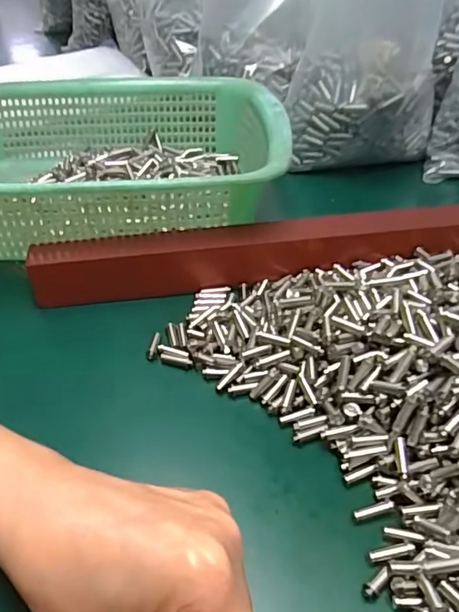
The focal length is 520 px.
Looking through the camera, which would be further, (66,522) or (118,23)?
(118,23)

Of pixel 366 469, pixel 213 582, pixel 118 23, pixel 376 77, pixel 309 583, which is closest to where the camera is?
pixel 213 582

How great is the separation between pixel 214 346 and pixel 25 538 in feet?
0.598

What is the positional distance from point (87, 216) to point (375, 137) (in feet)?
0.893

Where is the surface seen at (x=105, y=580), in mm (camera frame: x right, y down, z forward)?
(-40, 88, 153)

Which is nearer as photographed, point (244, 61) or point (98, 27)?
point (244, 61)

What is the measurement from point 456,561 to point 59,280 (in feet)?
0.928

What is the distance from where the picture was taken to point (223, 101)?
1.665 feet

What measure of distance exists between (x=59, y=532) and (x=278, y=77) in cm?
49.7

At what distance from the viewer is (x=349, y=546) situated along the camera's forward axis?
23.5 cm

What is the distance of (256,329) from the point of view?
0.319m

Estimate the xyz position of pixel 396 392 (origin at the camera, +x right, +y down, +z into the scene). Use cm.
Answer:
(8.3, 4.6, 26.4)

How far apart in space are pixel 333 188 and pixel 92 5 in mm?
499

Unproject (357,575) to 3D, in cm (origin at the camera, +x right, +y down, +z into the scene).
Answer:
(5.6, 12.2, 22.4)

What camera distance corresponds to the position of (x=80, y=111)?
51.2 centimetres

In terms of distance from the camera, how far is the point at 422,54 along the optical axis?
19.22 inches

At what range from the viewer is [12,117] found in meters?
0.501

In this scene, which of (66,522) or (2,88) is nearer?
(66,522)

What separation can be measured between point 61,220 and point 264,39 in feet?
1.048

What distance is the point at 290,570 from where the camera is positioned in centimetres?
22.9

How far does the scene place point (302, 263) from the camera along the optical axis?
377 mm

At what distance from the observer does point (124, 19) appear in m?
0.736

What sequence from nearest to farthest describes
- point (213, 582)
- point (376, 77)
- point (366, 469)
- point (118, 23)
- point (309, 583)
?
point (213, 582) < point (309, 583) < point (366, 469) < point (376, 77) < point (118, 23)
